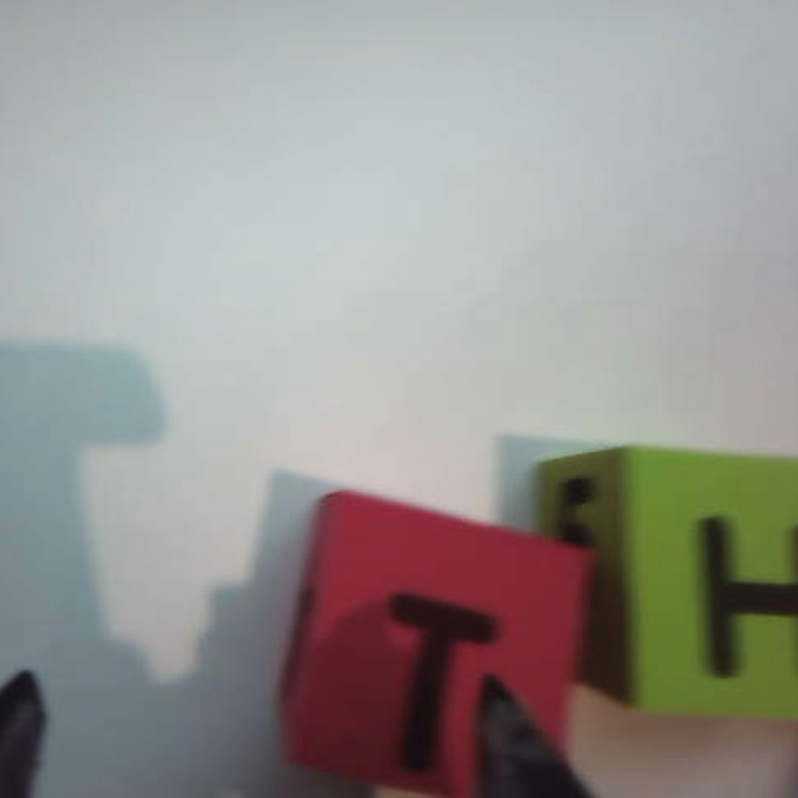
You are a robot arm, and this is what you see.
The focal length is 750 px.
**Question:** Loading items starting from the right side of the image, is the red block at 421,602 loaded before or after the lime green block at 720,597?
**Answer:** after

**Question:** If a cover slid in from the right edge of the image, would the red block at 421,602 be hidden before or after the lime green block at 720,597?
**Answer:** after

